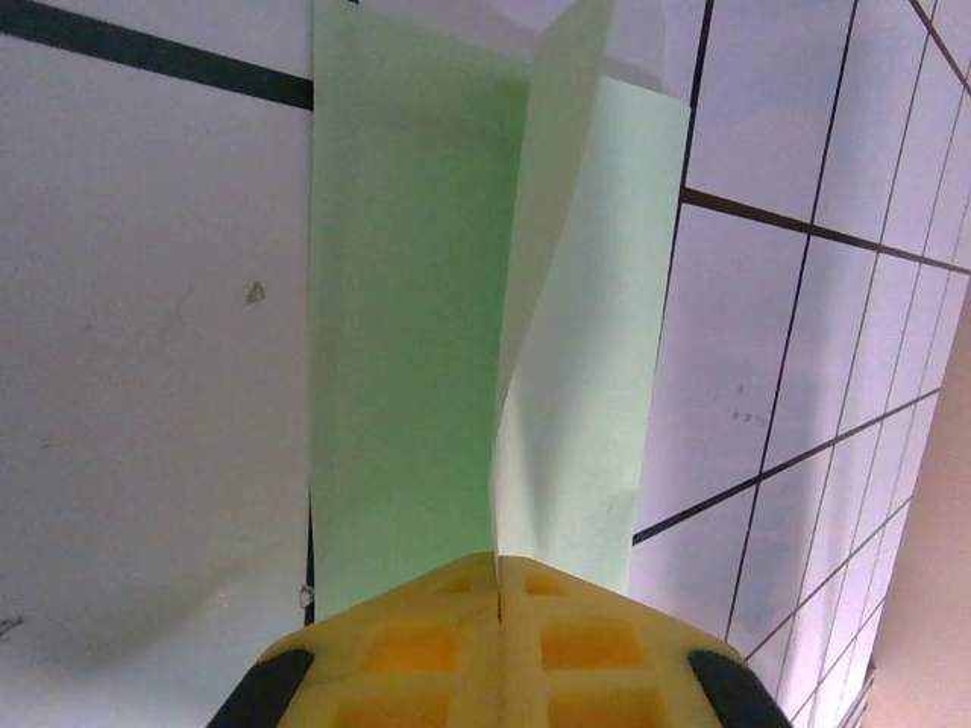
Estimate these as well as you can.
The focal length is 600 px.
What side-to-side motion aligns the claw with the paper @ (411,304) (mm)?
=> left: 14
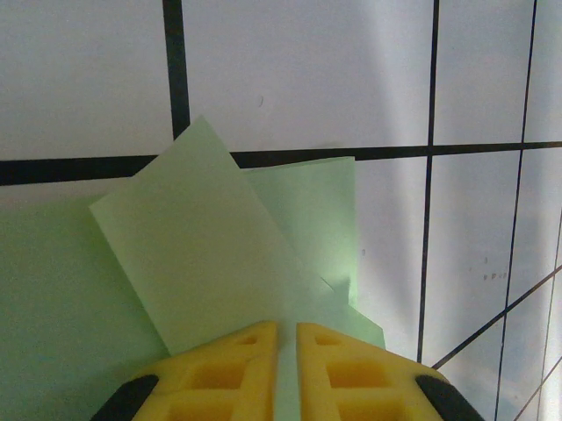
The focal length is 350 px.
What side-to-side motion aligns the claw with the paper layers @ (202,254) (mm)?
=> left: 19
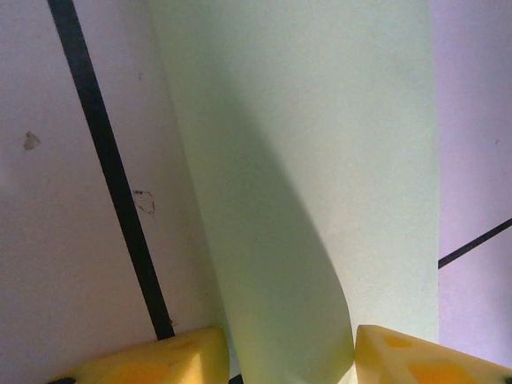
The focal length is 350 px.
What side-to-side motion aligns the claw with the paper @ (335,176) (mm)?
=> right: 14
